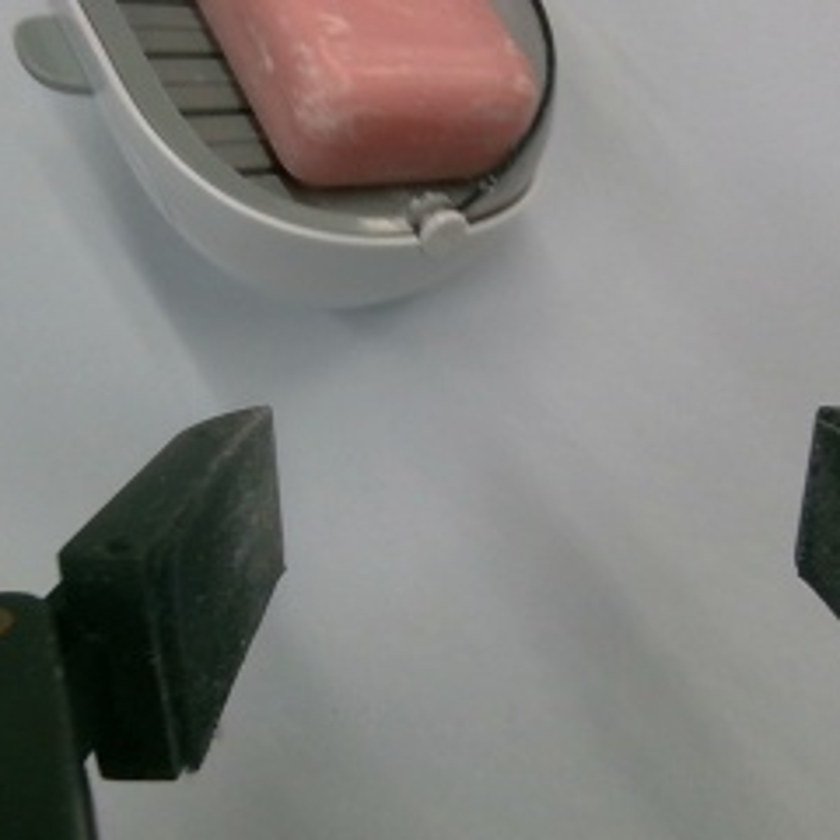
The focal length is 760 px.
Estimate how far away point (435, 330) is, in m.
0.18
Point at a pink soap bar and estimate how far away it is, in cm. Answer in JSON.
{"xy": [386, 82], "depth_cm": 13.3}
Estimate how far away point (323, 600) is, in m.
0.16
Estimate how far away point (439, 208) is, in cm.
13.9
